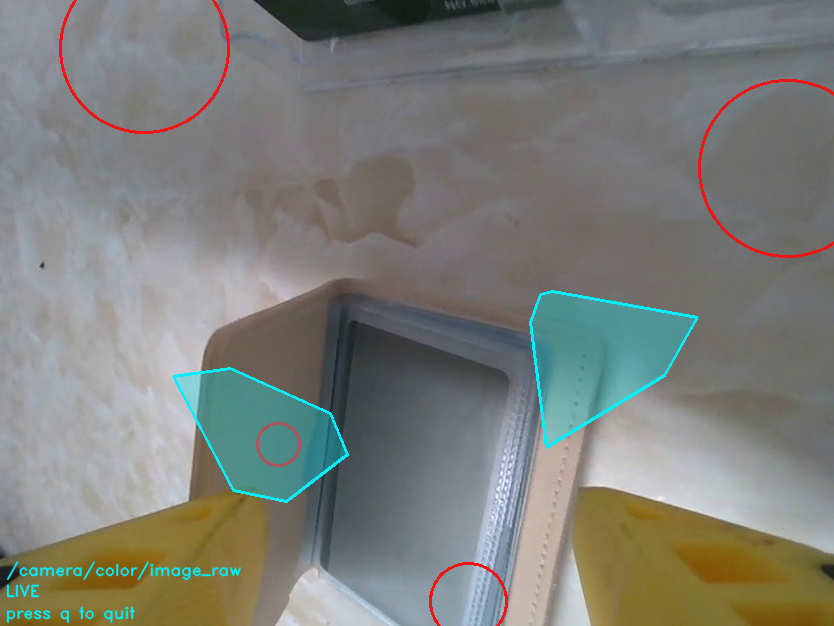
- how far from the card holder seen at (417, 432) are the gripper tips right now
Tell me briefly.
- About 5.8 centimetres.
